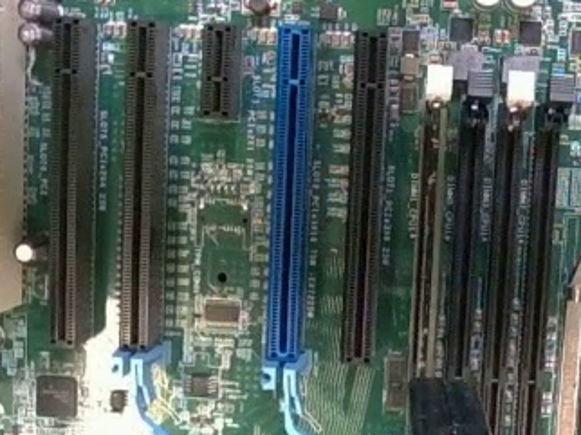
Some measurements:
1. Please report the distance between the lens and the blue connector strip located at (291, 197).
19.3 centimetres
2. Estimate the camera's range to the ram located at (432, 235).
19.3 centimetres
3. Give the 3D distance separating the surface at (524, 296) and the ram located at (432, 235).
3.1 centimetres
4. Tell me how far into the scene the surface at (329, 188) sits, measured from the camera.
19.8 centimetres
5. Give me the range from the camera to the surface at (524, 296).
19.1 centimetres
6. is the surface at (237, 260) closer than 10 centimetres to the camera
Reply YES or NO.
NO
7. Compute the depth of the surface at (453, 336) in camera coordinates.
19.4 centimetres
